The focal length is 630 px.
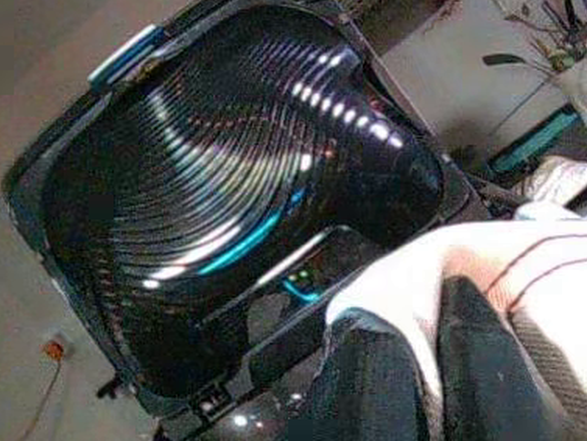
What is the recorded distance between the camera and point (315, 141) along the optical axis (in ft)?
2.365

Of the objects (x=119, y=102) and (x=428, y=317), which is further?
(x=119, y=102)

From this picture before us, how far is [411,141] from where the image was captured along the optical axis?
738mm

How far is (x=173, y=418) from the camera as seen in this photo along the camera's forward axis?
2.477ft

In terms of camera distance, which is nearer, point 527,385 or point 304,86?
point 527,385

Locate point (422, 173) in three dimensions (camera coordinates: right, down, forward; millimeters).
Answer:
(152, -54, 730)

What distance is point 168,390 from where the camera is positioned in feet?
2.491

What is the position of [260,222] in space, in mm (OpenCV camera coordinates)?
(-36, 3, 734)

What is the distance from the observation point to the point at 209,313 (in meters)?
0.748

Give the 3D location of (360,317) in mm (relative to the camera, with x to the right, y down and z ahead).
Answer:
(9, 13, 82)

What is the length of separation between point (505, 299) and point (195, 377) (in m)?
0.694

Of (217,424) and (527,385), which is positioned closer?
(527,385)

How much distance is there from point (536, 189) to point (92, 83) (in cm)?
87.7

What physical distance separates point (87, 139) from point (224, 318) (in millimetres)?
270

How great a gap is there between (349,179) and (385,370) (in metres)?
0.661

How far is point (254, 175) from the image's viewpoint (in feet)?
2.394

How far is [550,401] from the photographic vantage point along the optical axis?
0.065 metres

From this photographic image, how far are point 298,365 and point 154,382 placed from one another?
0.585 feet

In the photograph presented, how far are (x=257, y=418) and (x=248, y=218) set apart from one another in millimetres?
234

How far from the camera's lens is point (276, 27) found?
28.96 inches

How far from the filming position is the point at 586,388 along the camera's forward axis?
0.277ft
